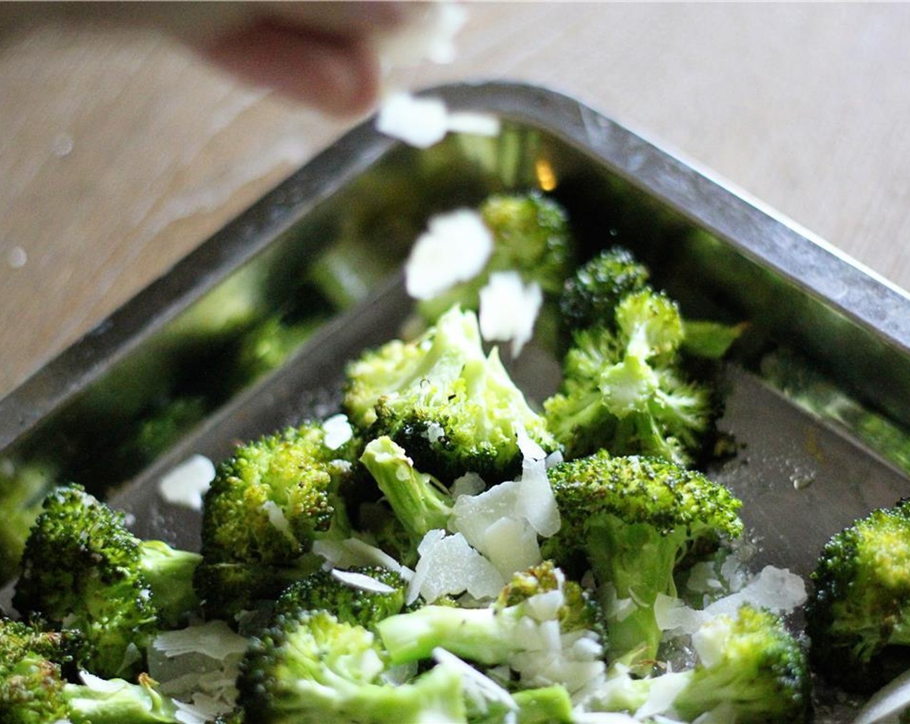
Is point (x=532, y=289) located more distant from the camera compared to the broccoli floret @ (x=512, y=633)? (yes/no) Yes
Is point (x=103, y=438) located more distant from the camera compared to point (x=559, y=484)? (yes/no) Yes
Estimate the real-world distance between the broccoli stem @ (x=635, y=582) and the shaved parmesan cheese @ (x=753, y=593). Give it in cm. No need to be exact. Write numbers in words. Three centimetres
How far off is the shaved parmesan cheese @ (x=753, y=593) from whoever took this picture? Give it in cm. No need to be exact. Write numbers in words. Forty centimetres
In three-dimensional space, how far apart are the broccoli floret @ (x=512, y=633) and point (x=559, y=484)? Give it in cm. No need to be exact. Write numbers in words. Four centimetres
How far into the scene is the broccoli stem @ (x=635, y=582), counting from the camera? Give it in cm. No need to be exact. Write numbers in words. Thirty-eight centimetres
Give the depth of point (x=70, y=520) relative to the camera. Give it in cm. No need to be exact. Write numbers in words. Forty-one centimetres
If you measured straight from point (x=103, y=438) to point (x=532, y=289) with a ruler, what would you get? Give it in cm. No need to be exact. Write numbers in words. Twelve centimetres
